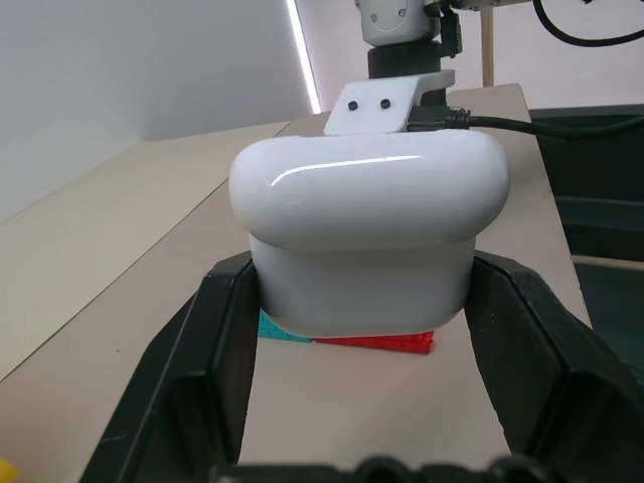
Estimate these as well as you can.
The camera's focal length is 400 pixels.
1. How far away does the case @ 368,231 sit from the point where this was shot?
Its depth is about 7.2cm.
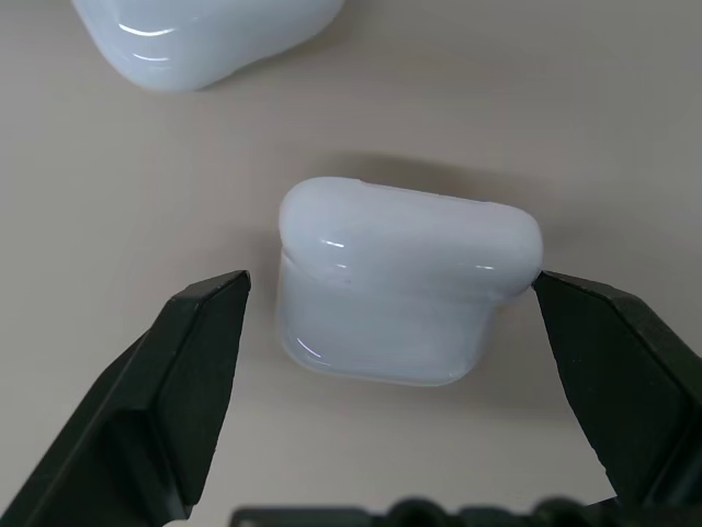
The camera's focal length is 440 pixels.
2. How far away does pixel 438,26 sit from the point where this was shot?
Its depth is about 8.1cm.
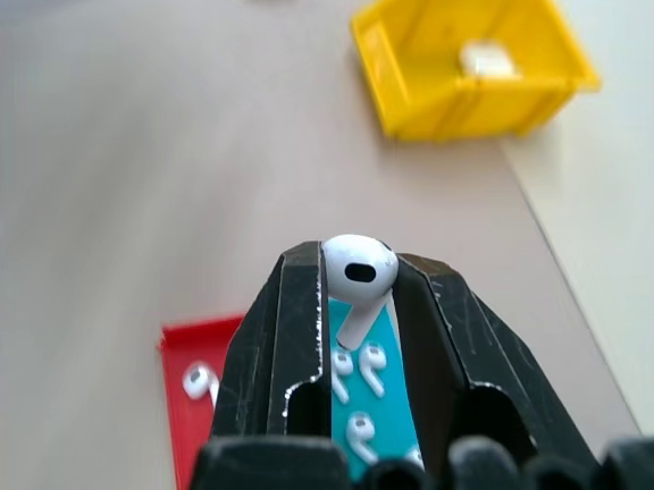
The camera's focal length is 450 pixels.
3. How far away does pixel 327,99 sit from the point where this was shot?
Its depth is about 36.7cm.
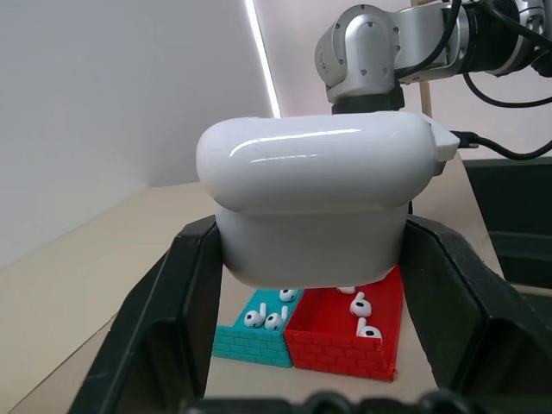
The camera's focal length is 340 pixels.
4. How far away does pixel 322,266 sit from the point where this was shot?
Its depth is about 9.2cm.
